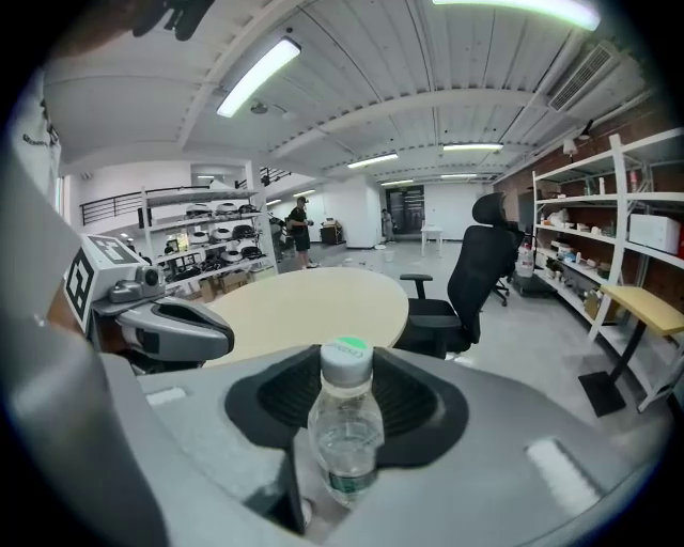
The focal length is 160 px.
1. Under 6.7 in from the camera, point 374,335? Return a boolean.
False
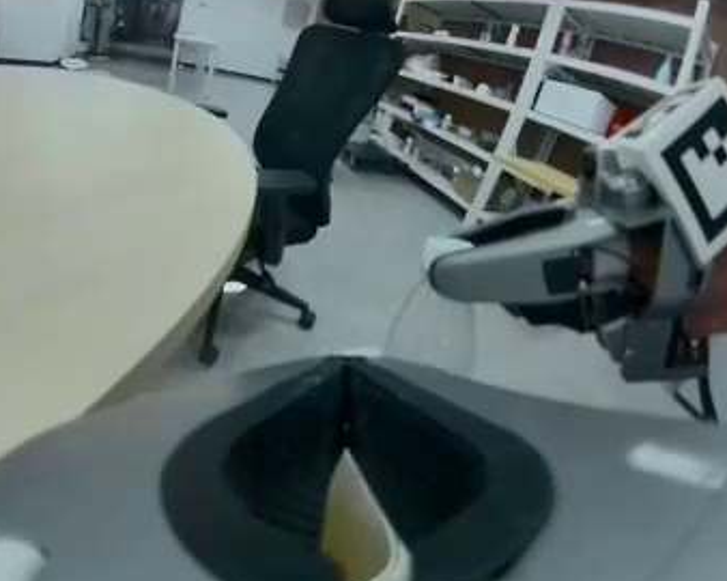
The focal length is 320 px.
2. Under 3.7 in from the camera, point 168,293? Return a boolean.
False
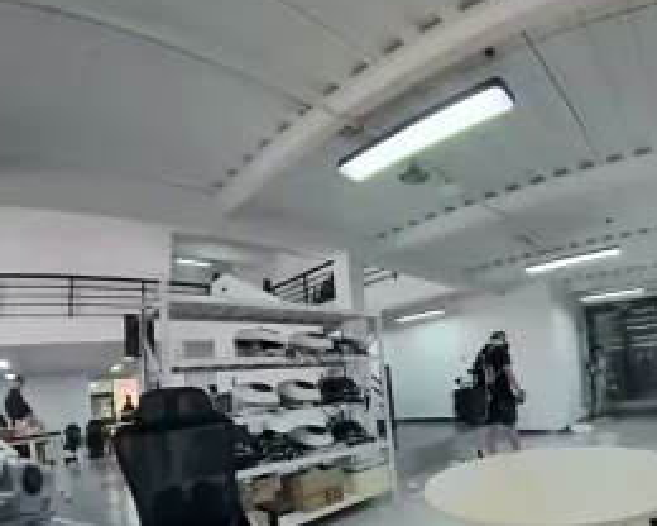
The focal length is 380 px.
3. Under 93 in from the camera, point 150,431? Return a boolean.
True
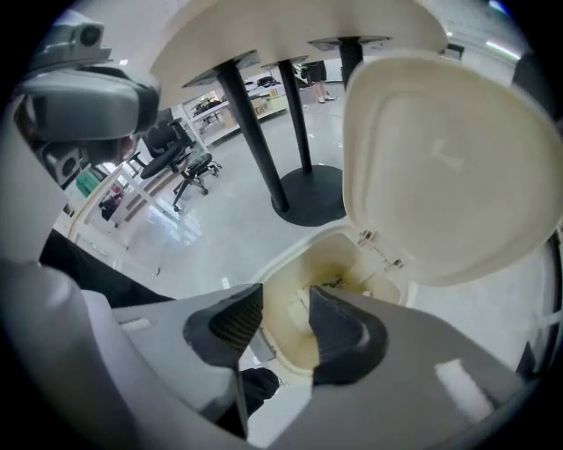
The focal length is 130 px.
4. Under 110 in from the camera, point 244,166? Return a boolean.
True
